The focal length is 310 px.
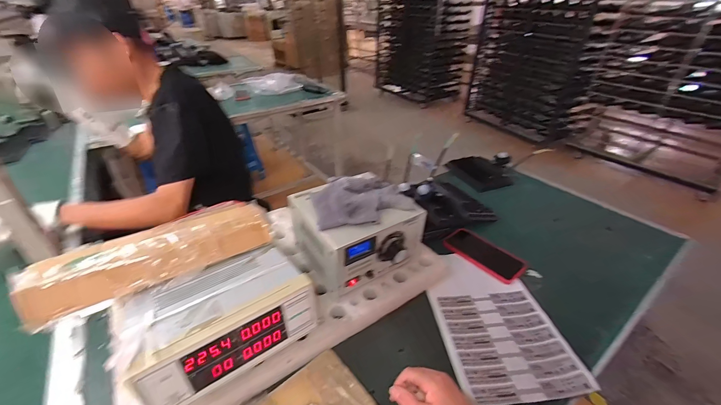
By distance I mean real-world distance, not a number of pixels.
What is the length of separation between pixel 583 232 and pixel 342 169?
1.39 m

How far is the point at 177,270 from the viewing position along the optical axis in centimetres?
42.9

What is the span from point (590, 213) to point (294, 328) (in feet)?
2.65

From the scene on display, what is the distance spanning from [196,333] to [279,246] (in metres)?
0.32

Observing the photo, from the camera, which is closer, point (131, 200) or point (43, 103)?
point (131, 200)

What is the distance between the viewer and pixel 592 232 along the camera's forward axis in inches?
30.16

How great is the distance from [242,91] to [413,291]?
1480mm

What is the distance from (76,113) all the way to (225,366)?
3.575 ft

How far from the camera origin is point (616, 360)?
1.21 m

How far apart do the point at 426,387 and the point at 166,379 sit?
0.30 metres

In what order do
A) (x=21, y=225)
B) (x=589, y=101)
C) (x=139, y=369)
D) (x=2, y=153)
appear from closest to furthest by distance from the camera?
(x=139, y=369)
(x=21, y=225)
(x=2, y=153)
(x=589, y=101)

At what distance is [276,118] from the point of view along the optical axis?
8.708 feet

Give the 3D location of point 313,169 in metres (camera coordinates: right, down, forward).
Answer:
(-0.348, -0.246, 2.284)

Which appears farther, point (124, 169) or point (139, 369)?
point (124, 169)

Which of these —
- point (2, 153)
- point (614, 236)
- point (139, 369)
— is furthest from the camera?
point (2, 153)

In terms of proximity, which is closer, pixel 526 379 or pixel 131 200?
pixel 526 379

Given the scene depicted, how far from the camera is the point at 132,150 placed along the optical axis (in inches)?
44.36

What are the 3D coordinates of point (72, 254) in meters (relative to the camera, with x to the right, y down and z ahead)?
(-0.383, 0.069, 0.411)

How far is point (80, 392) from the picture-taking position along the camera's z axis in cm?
44.4

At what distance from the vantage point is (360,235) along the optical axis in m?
0.51

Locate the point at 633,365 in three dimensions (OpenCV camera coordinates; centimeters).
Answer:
(105.0, 62.9, 119.1)

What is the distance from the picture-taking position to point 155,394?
33.3cm

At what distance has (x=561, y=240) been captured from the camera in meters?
0.84
